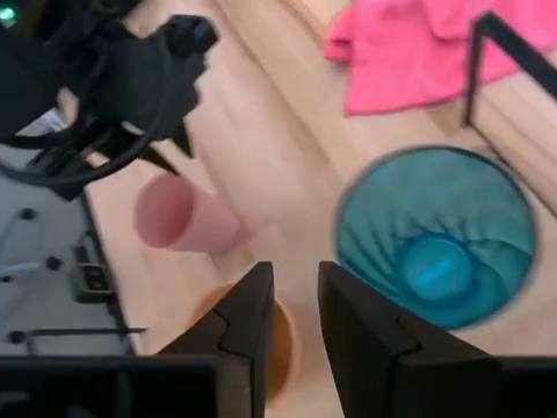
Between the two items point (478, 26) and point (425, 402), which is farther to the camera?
point (478, 26)

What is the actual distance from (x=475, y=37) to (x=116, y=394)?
0.883 feet

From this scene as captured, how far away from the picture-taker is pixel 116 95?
9.96 inches

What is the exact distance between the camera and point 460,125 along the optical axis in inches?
15.30

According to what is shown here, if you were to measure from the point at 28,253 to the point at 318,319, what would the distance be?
1.981 metres

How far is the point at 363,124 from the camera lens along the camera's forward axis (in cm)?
43.2

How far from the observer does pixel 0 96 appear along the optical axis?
0.629 ft

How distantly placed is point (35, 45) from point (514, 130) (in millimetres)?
394

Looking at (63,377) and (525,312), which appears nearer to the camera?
(63,377)

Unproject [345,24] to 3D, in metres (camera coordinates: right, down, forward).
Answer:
(0.077, -0.214, 0.442)

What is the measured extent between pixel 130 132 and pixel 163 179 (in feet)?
0.354

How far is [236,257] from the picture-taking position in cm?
44.7

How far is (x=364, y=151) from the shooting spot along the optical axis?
422 mm

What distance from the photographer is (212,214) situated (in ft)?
1.348

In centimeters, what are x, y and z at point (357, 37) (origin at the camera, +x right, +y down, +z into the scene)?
(9.0, -19.5, 43.3)

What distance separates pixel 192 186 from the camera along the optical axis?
391mm

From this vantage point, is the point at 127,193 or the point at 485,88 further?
the point at 127,193
